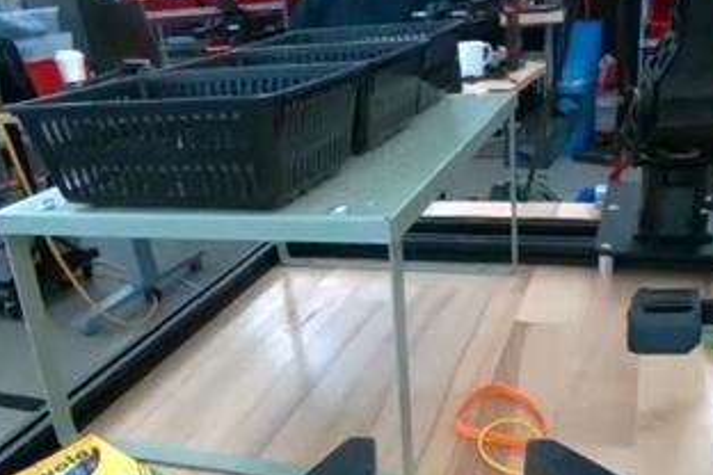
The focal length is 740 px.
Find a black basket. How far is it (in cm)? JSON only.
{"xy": [222, 138], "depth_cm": 33.3}
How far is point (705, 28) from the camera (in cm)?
52.9
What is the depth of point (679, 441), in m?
0.416
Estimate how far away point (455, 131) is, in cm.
47.6
